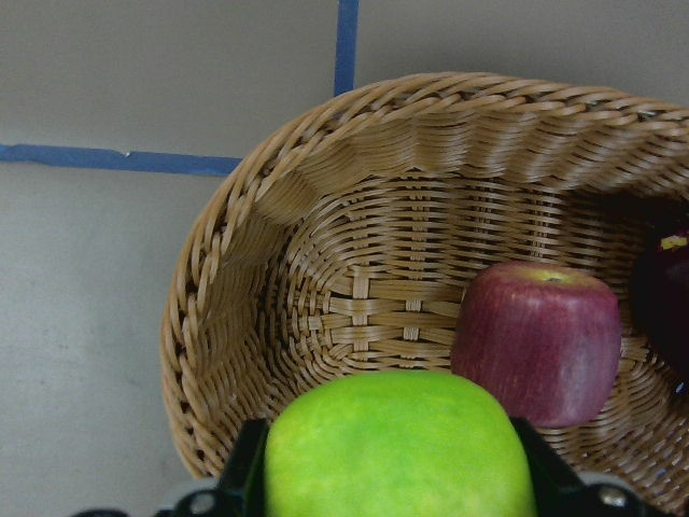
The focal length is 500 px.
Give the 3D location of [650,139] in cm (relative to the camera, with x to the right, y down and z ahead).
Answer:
(13.7, -5.3, 22.7)

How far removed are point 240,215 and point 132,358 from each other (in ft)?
0.423

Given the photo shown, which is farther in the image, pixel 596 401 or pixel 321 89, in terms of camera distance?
pixel 321 89

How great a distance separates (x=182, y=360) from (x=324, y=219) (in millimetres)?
103

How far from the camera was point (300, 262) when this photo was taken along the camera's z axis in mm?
269

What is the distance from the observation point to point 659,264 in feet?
0.844

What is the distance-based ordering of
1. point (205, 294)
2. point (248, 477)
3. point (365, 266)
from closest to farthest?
point (248, 477) < point (205, 294) < point (365, 266)

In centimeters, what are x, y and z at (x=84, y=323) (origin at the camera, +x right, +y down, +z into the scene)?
(-14.4, 3.7, 26.8)

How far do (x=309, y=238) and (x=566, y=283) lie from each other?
0.129m

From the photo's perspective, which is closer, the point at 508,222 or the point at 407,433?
the point at 407,433

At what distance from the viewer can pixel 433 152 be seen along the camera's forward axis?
24.5cm

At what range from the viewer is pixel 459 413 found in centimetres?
13.9

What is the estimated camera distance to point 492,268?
10.18 inches

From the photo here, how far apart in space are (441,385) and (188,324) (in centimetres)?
11.0

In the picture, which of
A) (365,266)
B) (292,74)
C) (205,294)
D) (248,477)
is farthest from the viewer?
(365,266)

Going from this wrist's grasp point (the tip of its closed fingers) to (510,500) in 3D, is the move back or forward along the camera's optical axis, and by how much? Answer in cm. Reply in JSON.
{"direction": "back", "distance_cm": 4.0}

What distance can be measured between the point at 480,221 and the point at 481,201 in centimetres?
1.1

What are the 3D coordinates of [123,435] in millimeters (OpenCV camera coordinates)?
(-131, 104, 286)

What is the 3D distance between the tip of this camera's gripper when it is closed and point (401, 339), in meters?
0.130

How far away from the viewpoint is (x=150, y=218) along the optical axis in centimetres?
25.8

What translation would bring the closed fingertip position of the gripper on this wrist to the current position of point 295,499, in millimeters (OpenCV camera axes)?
(-25, 2, -33)

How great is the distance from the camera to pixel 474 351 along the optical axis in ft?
0.790

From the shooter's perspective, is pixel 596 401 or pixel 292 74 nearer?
pixel 596 401

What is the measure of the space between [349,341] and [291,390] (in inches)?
1.74

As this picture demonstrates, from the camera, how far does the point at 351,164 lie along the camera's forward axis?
23.6cm

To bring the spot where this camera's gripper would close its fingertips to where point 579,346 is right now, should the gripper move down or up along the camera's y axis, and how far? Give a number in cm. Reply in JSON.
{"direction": "up", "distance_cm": 2.0}

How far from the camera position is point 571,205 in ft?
0.923
